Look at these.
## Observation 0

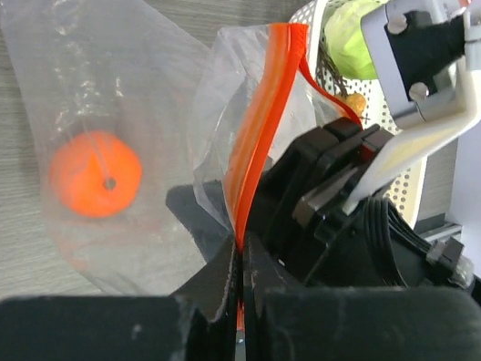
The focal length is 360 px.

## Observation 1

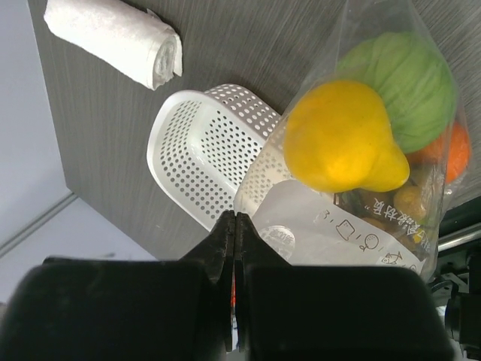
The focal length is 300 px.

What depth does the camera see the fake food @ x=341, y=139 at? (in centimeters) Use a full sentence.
The camera is separated from the fake food @ x=341, y=139 by 17.3 cm.
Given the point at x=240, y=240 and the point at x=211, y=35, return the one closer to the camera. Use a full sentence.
The point at x=240, y=240 and the point at x=211, y=35 differ in depth, and the closer of them is the point at x=240, y=240.
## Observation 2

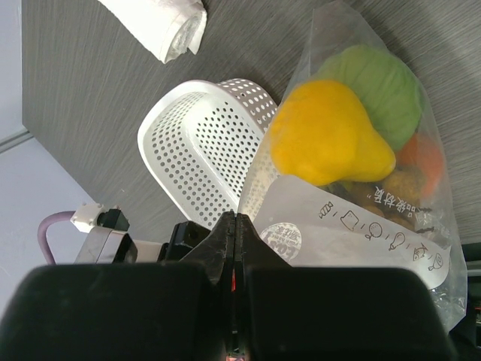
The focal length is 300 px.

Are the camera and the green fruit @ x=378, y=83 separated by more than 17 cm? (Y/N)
Y.
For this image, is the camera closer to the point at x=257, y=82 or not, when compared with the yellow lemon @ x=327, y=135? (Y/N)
N.
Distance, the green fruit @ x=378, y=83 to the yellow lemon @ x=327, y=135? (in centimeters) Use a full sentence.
Between the green fruit @ x=378, y=83 and the yellow lemon @ x=327, y=135, the distance is 7.2 cm.
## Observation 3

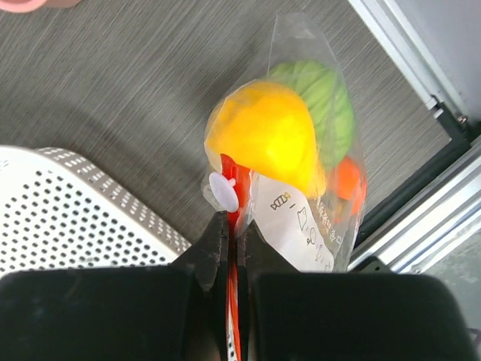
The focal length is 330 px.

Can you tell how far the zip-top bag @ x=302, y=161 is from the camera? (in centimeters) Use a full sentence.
The zip-top bag @ x=302, y=161 is at a depth of 19.9 cm.
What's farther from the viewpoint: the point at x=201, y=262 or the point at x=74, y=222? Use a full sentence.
When the point at x=201, y=262 and the point at x=74, y=222 are compared by camera distance, the farther is the point at x=74, y=222.
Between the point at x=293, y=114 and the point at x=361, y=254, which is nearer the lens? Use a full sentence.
Between the point at x=361, y=254 and the point at x=293, y=114, the one that comes first in depth is the point at x=293, y=114.
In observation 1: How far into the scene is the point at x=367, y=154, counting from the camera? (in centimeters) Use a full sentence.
The camera depth at the point at x=367, y=154 is 17.4 cm.
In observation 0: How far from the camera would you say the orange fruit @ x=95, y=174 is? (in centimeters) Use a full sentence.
The z-distance from the camera to the orange fruit @ x=95, y=174 is 34.7 cm.
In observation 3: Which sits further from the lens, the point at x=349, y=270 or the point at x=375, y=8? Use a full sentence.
Given the point at x=375, y=8 and the point at x=349, y=270, the farther one from the lens is the point at x=349, y=270.
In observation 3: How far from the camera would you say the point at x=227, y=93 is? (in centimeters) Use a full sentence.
Seen from the camera, the point at x=227, y=93 lies at a depth of 32.4 cm.
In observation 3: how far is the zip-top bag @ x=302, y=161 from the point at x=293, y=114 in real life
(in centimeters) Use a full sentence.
As the crow flies, the point at x=293, y=114 to the zip-top bag @ x=302, y=161 is 2.9 cm.
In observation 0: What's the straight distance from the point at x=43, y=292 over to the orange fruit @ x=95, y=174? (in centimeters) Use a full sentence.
Taking depth into account, the point at x=43, y=292 and the orange fruit @ x=95, y=174 are 12.4 cm apart.
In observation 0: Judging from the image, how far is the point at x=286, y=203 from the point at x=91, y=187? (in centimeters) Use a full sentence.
The actual distance between the point at x=286, y=203 and the point at x=91, y=187 is close to 26.0 cm.
